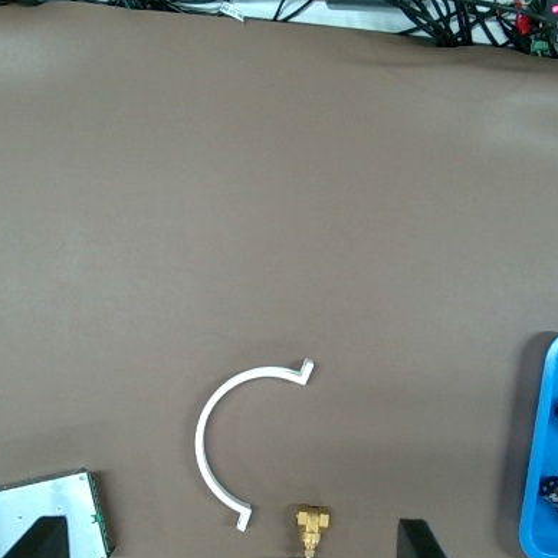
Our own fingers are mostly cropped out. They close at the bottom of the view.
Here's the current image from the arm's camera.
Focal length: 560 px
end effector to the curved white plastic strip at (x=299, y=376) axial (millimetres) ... 438
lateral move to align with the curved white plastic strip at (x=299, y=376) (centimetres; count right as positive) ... 4.4
